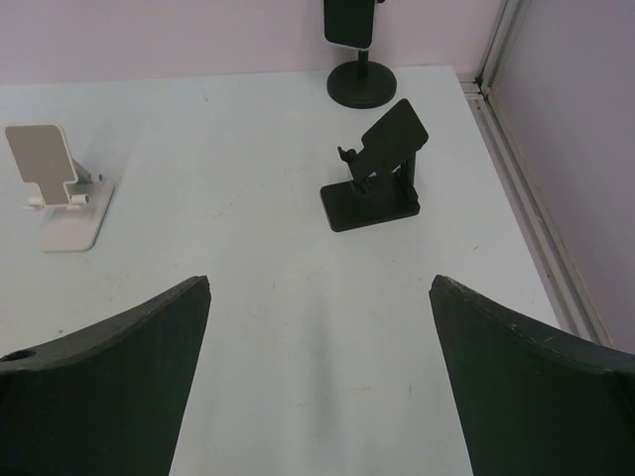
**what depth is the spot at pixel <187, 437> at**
I'd say 347 millimetres.

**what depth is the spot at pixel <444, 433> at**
I'd say 343 millimetres.

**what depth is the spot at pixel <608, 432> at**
I'd say 59 millimetres.

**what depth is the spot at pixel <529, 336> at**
I'd say 87 millimetres.

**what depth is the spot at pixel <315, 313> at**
I'd say 411 millimetres.

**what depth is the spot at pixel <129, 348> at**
I'd say 89 millimetres.

